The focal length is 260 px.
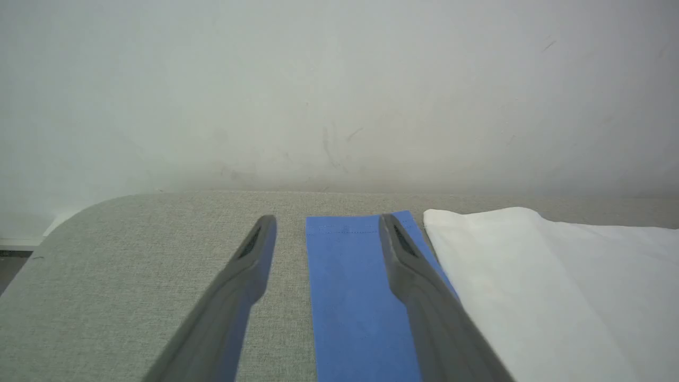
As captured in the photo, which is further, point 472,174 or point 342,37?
point 472,174

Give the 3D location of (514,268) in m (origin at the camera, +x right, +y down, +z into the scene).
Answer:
(0.152, 0.056, 0.222)

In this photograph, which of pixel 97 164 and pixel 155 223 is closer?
pixel 155 223

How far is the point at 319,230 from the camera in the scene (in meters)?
0.245

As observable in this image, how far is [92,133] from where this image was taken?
358mm

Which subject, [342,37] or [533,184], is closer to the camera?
[342,37]

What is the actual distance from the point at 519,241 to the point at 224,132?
1.243 feet

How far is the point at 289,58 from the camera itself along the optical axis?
289mm

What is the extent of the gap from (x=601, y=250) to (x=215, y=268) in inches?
14.06

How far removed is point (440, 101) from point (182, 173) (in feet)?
1.333

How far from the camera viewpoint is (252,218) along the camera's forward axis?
0.254 metres

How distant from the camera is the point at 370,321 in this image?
0.610ft

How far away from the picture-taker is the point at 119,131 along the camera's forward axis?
0.357m

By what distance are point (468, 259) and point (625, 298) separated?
0.439 feet

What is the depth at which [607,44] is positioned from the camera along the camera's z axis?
0.274m

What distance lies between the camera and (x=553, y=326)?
0.619ft

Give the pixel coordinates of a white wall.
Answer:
(339, 79)

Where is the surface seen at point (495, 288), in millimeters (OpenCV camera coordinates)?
(127, 70, 209)
